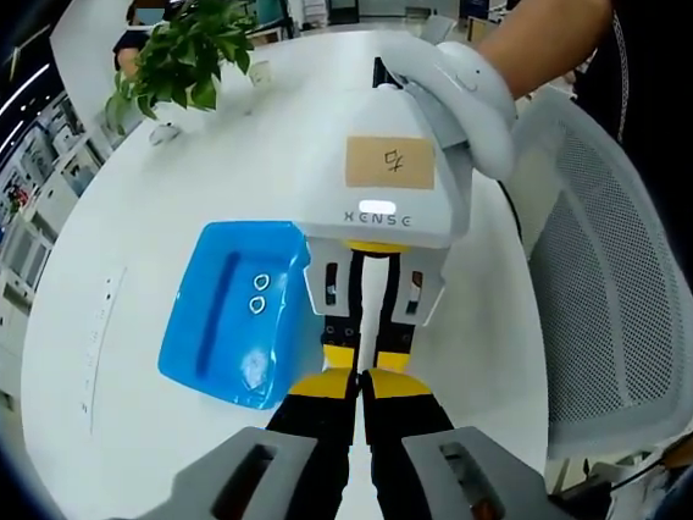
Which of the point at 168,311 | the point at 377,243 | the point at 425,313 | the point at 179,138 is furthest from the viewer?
the point at 179,138

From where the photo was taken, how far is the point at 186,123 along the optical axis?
530mm

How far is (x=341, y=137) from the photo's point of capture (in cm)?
7.2

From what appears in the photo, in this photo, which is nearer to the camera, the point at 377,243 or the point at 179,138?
the point at 377,243

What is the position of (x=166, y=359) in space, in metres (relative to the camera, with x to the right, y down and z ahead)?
(-0.165, 0.091, 0.180)

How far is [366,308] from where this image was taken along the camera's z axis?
242 mm

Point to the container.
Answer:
[225, 313]

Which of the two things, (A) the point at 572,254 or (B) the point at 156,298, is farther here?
(B) the point at 156,298

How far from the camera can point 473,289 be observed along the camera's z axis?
0.779 feet

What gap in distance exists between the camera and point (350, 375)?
0.111m

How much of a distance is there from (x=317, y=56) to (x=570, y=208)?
0.964 metres

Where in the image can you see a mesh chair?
(608, 276)

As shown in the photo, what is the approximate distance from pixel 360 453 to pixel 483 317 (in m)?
0.169

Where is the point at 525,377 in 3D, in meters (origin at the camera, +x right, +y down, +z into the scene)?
(0.167, 0.114, 0.183)

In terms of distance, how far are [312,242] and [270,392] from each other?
0.368ft

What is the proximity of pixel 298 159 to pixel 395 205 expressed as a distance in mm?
347

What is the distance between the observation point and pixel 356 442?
0.178m

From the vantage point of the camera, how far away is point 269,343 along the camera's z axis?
0.755 feet

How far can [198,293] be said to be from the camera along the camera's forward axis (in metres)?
0.234
